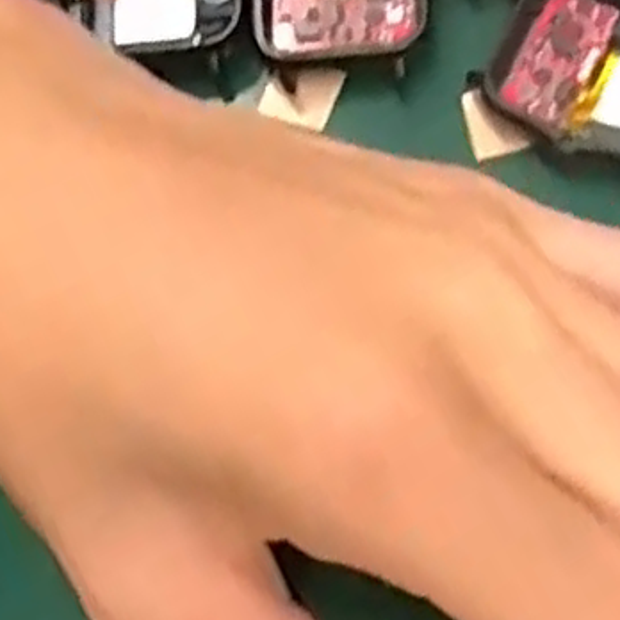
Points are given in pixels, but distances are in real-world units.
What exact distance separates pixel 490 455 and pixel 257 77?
0.118 metres

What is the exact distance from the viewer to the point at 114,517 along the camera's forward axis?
16.9 cm

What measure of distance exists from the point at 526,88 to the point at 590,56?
0.015m

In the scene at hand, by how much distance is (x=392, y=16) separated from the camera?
23.0cm

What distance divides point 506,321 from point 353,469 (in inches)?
1.13

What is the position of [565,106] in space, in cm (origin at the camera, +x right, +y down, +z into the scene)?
(5.0, -4.0, 21.8)

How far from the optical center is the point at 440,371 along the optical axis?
0.144 metres

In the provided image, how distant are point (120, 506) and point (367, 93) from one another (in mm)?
106

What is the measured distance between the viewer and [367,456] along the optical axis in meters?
0.139

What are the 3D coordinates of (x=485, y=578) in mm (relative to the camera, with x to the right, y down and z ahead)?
(22, 33, 143)

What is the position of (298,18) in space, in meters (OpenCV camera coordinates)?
(-0.003, -0.061, 0.236)

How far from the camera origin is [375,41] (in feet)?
0.757

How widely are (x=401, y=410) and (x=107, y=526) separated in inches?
2.08

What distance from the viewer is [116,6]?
0.802 ft

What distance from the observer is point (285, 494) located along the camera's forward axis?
0.149 metres

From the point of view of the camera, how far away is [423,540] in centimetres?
14.3

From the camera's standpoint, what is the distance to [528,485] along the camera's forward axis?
0.144 m
